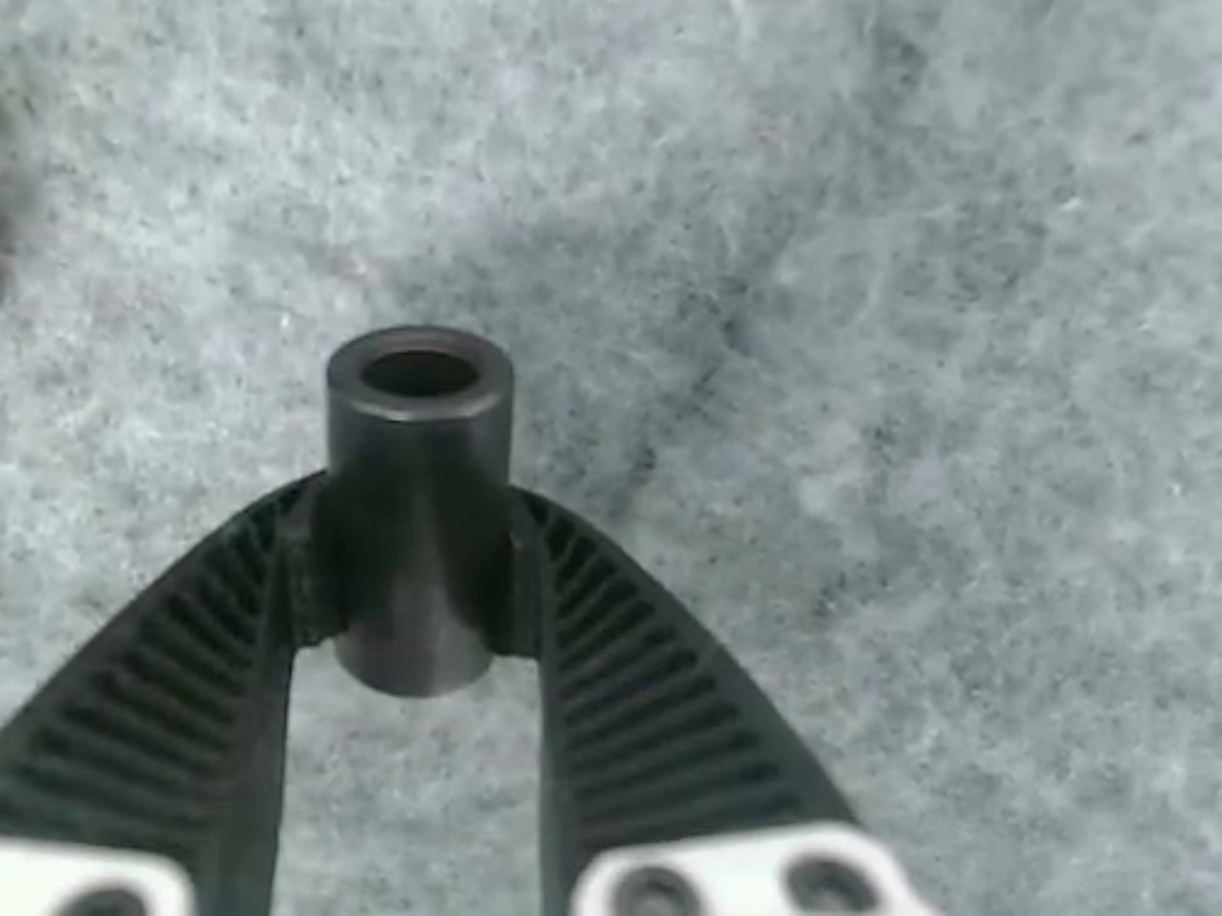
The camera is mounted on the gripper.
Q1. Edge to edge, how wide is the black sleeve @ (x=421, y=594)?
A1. 2.0 cm wide.

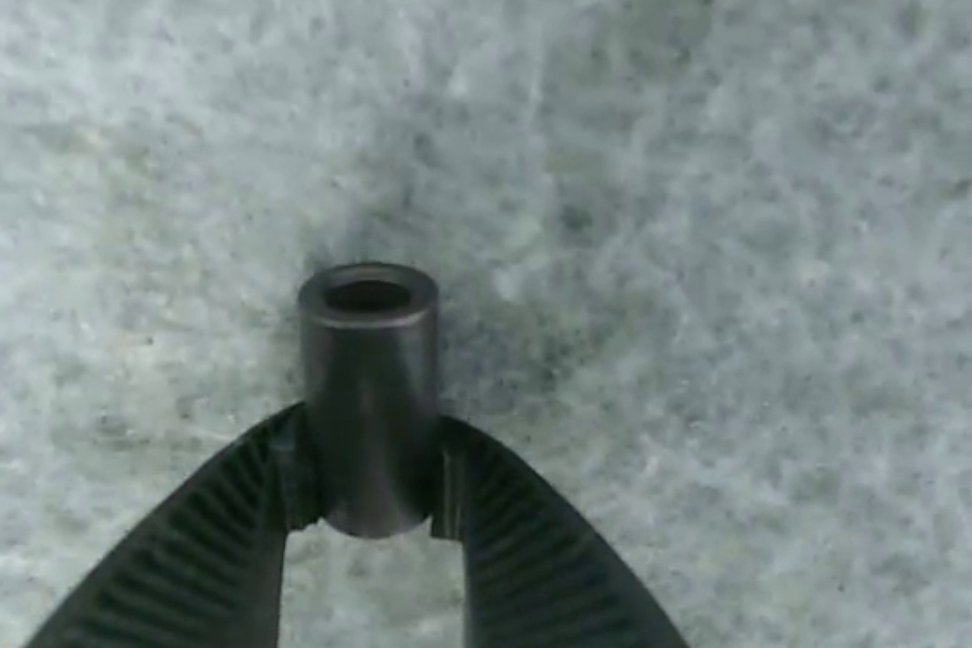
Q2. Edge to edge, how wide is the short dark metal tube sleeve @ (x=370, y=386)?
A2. 1.8 cm wide.

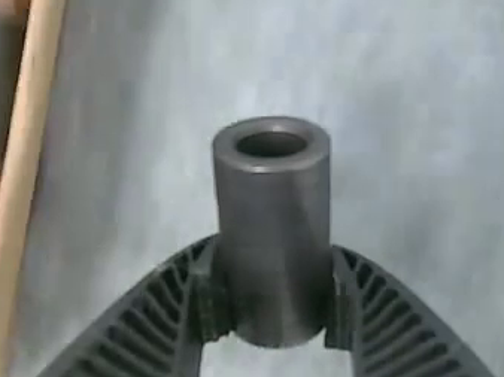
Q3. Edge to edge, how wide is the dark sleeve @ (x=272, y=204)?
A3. 1.8 cm wide.

